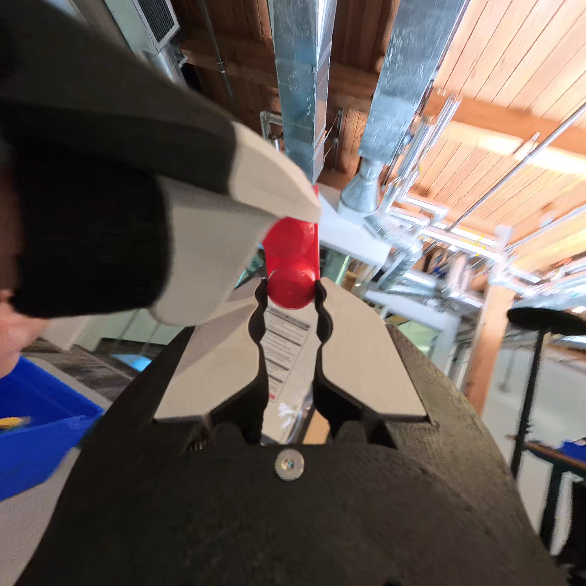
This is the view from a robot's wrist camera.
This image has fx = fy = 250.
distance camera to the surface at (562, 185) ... 2283 mm
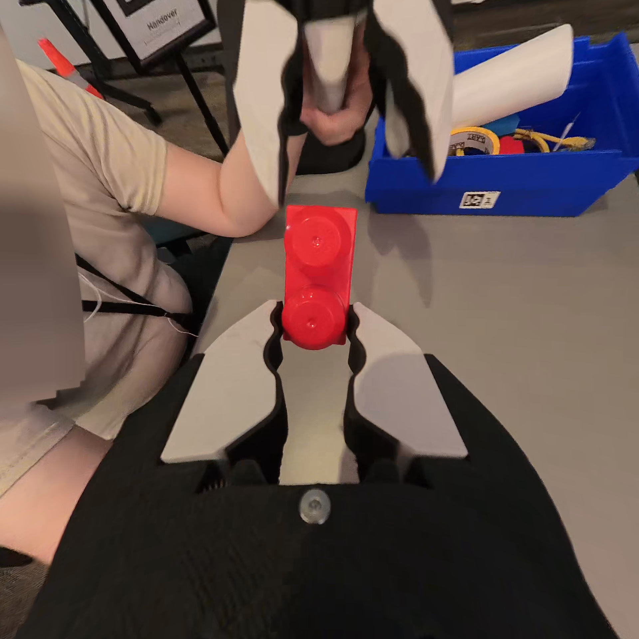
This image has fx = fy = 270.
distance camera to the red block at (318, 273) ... 109 mm
